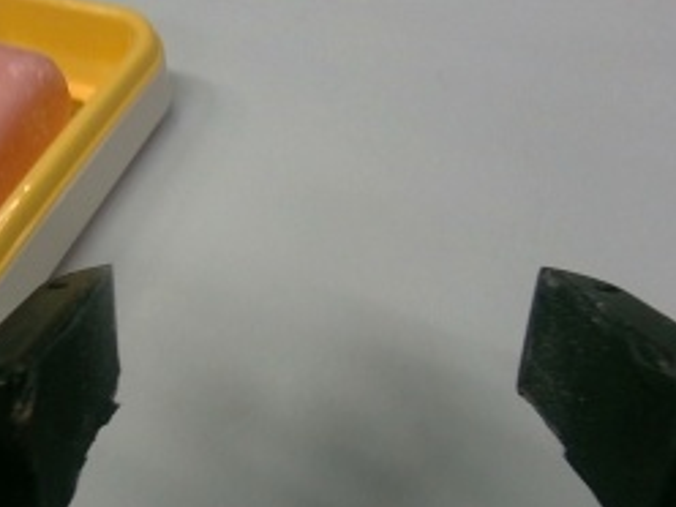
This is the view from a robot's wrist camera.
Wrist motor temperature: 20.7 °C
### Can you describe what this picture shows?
A plain, pale grey surface fills most of the view. At the upper left is part of a yellow container with a white outer side, holding a pinkish-orange object. Two dark gripper fingers come in from the lower left and right, with nothing between them.

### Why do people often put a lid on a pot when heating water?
A lid keeps the heat in, so the water boils sooner.

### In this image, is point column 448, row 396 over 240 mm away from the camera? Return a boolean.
false

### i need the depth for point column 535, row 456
around 162 mm

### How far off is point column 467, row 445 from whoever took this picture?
around 162 mm

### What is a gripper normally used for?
Grasping and holding objects

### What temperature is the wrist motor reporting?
20.7 °C

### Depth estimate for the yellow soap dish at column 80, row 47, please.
around 215 mm

